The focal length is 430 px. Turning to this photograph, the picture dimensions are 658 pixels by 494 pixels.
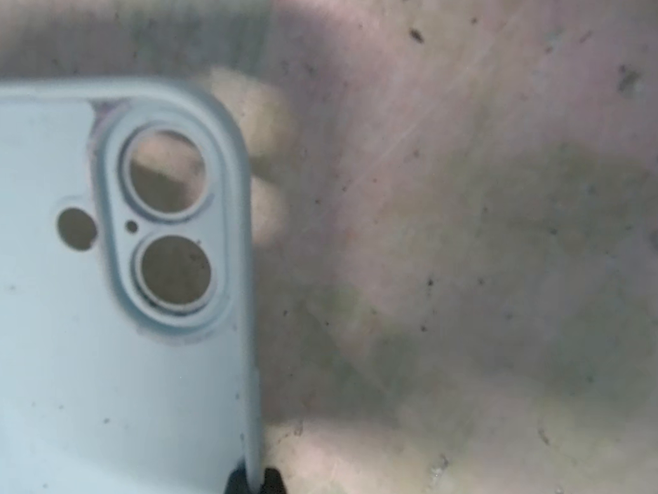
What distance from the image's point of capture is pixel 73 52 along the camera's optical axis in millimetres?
81

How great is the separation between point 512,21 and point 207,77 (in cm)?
5.9

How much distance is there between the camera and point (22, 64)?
8.0cm

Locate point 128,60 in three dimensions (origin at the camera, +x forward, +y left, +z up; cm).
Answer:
(8.2, 4.1, 3.6)

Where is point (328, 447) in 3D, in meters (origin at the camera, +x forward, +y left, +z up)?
(0.114, 0.001, -0.049)

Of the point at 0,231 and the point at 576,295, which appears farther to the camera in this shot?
the point at 576,295

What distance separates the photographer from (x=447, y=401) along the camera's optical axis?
112 millimetres

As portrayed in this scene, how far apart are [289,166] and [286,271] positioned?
0.88 inches

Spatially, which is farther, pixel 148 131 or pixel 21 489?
pixel 21 489

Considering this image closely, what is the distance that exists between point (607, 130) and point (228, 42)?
7.7 centimetres

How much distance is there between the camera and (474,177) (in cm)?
9.7

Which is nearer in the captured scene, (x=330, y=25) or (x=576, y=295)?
(x=330, y=25)

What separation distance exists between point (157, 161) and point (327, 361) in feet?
0.195

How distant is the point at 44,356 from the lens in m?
0.094

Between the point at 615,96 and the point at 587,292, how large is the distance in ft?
0.126

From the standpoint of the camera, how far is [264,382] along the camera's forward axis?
0.106 meters

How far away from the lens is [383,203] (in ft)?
0.317

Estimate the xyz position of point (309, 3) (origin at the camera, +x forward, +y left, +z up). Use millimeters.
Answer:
(84, 4, 44)

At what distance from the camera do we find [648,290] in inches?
4.25

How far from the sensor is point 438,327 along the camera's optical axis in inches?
4.18

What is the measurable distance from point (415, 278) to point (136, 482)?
0.087 metres
